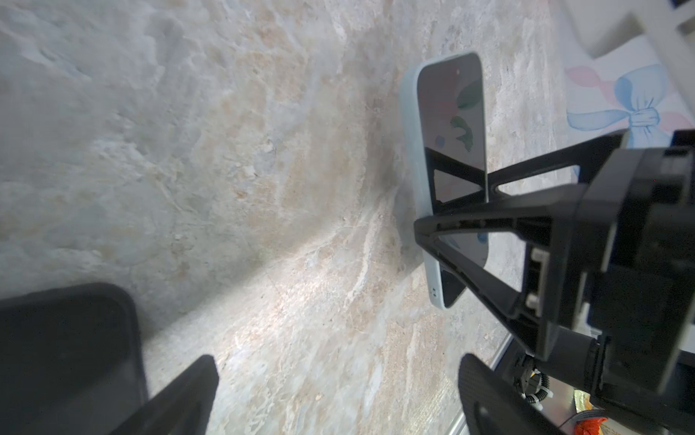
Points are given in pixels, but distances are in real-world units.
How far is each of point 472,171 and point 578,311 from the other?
4.12 inches

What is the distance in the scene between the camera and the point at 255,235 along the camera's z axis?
133 mm

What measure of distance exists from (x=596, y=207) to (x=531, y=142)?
323 millimetres

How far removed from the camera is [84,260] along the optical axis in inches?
3.67

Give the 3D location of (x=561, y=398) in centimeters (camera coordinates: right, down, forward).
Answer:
(39.1, 31.0, 46.7)

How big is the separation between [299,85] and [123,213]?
0.344 feet

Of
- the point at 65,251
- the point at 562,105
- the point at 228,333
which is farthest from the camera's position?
the point at 562,105

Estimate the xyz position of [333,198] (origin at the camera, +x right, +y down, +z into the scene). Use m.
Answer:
(-0.010, -0.011, 0.162)

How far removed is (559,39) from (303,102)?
450 mm

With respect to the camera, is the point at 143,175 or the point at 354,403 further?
the point at 354,403

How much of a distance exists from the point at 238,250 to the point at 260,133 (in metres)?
0.059

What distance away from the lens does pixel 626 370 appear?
3.68 inches

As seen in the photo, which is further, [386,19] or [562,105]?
[562,105]

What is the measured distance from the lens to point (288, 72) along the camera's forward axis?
0.459 ft

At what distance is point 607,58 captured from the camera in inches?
16.43

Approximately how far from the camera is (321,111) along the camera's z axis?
0.154 m

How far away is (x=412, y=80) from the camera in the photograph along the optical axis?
0.129m

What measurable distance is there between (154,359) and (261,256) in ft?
0.205

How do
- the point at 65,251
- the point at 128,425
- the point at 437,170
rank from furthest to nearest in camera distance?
1. the point at 437,170
2. the point at 65,251
3. the point at 128,425

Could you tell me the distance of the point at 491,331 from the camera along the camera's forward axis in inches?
11.95

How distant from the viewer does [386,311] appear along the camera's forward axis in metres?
0.196

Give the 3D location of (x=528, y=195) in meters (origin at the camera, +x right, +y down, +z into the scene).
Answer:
(0.073, -0.008, 0.104)

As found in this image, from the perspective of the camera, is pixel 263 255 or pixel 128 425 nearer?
pixel 128 425
